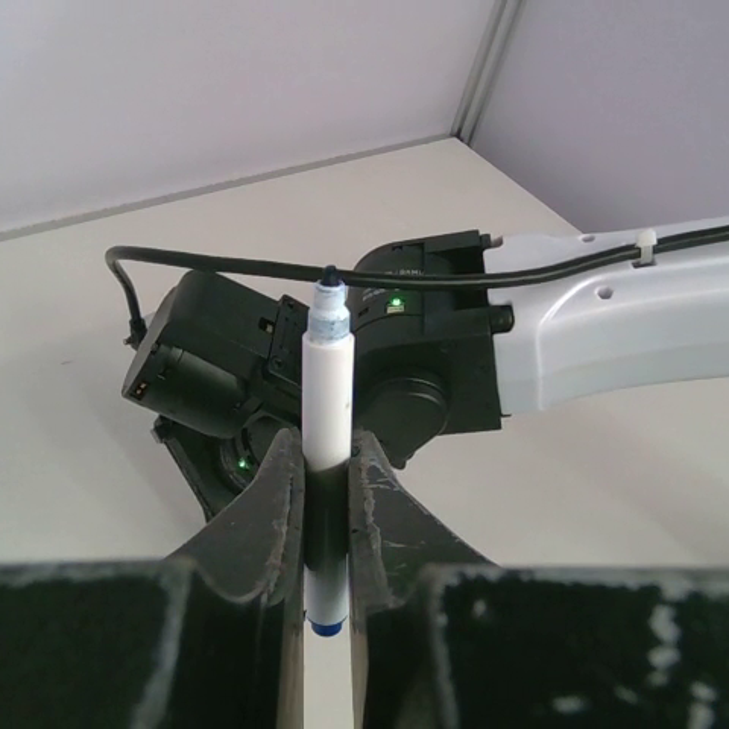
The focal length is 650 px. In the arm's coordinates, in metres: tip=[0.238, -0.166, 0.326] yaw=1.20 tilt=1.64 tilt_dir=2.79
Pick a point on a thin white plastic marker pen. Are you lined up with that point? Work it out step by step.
Thin white plastic marker pen: at (327, 340)
Going straight down, the gripper lands: below the picture
Error right in the picture ≈ -0.008 m
Error up in the picture ≈ -0.011 m (measured parallel to the ground, though from here the point appears above the landing spot)
Picture right, in the arm's axes = (cos(yaw), sin(yaw)) = (cos(1.20), sin(1.20)) = (0.362, 0.932)
Picture up, in the arm's axes = (-sin(yaw), cos(yaw)) = (-0.932, 0.362)
Move = error right · picture right + error up · picture up = -0.008 · (0.362, 0.932) + (-0.011) · (-0.932, 0.362) = (0.007, -0.011) m
New position = tip + move = (0.238, -0.166) + (0.007, -0.011) = (0.245, -0.177) m
Length of the move = √(0.007² + (-0.011)²) = 0.013 m
Lined up (within 0.02 m)? 0.013 < 0.02, so yes
